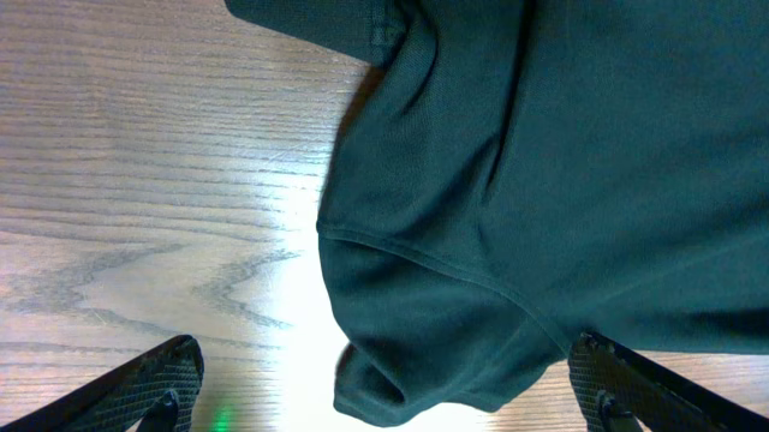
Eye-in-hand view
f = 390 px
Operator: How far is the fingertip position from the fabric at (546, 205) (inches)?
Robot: ~6.4 in
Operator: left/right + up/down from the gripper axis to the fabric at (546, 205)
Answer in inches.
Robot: 3.6 in to the right, 0.8 in down
